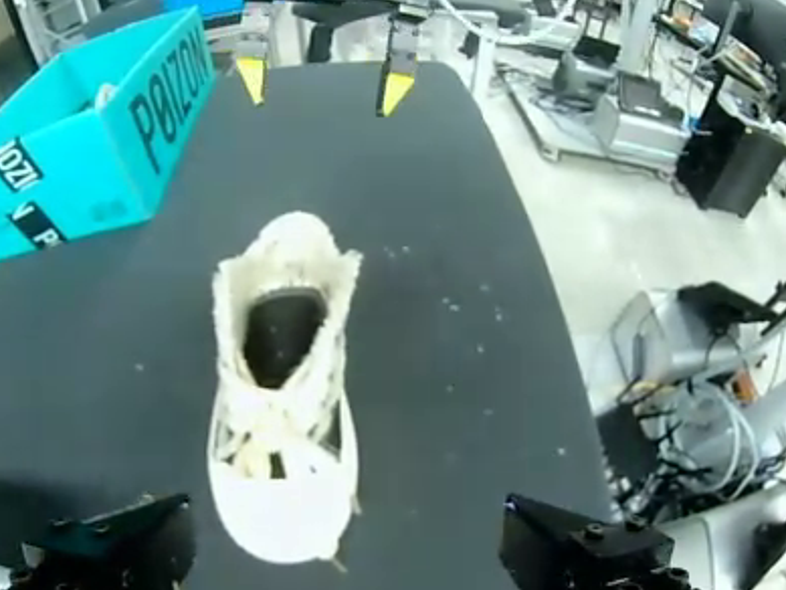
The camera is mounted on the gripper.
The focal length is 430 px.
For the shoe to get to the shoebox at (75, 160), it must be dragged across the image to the left.
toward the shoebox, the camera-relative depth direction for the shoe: farther
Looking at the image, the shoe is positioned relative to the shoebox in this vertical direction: down.
